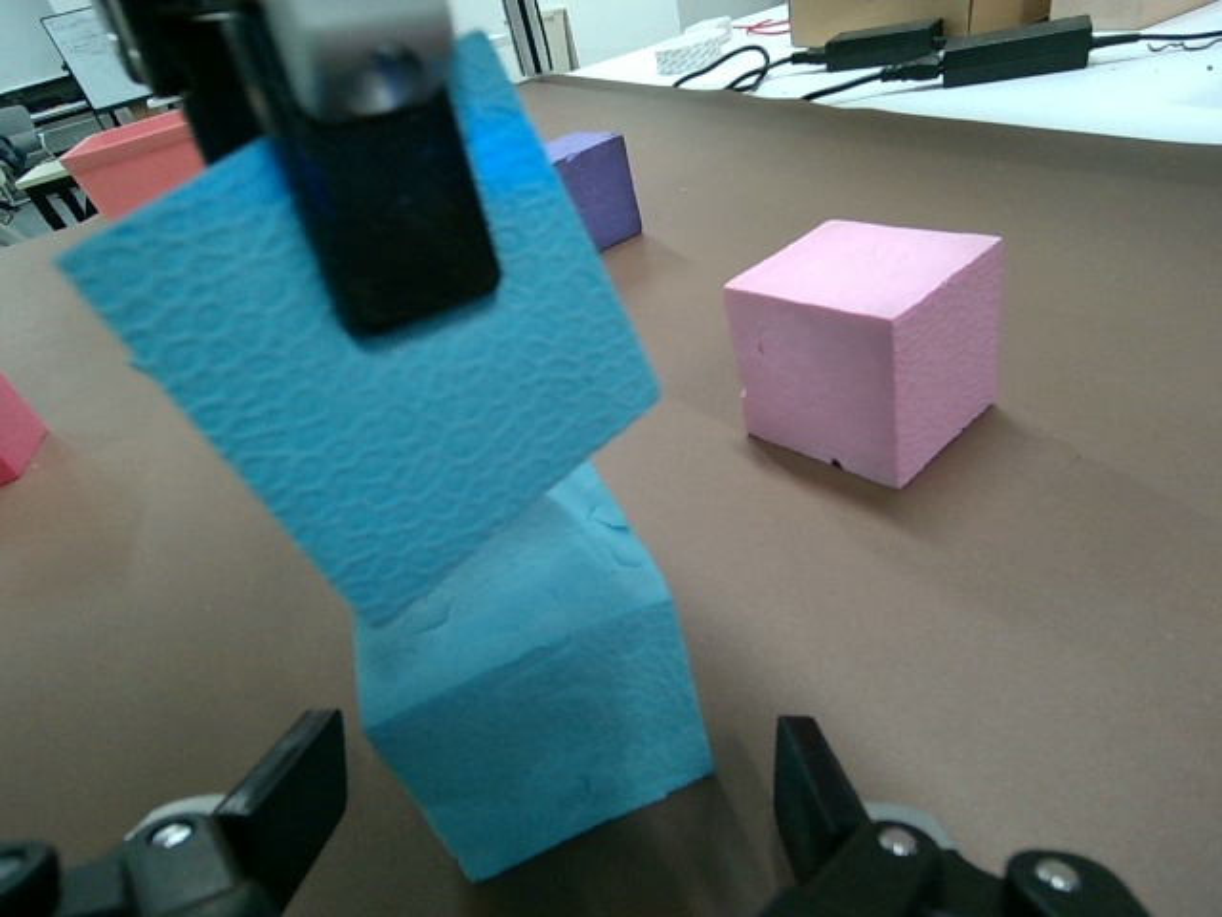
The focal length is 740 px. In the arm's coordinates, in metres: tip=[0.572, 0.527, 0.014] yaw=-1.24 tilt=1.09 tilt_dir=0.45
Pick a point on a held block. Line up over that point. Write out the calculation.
Held block: at (365, 402)
Going straight down, the gripper lands at: (567, 730)
Offset right in the image: about -0.006 m
Offset up in the image: about -0.005 m, ignoring height (the point only appears above the landing spot because of the viewpoint)
Image right, in the arm's axes = (cos(yaw), sin(yaw)) = (cos(-1.24), sin(-1.24)) = (0.325, -0.946)
Image up, in the arm's axes = (-sin(yaw), cos(yaw)) = (0.946, 0.325)
Move = offset right * image right + offset up * image up = -0.006 * (0.325, -0.946) + (-0.005) * (0.946, 0.325) = (-0.007, 0.004) m
Target = tip + move = (0.572, 0.527) + (-0.007, 0.004) = (0.565, 0.531) m
Distance to move = sqrt((-0.007)^2 + 0.004^2) = 0.008 m
Lined up already (within 0.02 m)? 0.008 < 0.02, so yes
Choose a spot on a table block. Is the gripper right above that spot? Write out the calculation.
Table block: at (535, 719)
Going straight down, the gripper lands at: (567, 730)
Offset right in the image: about -0.001 m
Offset up in the image: about -0.009 m
Image right, in the arm's axes = (cos(yaw), sin(yaw)) = (cos(-1.24), sin(-1.24)) = (0.325, -0.946)
Image up, in the arm's axes = (-sin(yaw), cos(yaw)) = (0.946, 0.325)
Move = offset right * image right + offset up * image up = -0.001 * (0.325, -0.946) + (-0.009) * (0.946, 0.325) = (-0.009, -0.002) m
Target = tip + move = (0.572, 0.527) + (-0.009, -0.002) = (0.563, 0.525) m
Distance to move = sqrt((-0.009)^2 + (-0.002)^2) = 0.009 m
Lined up (within 0.02 m)? 0.009 < 0.02, so yes
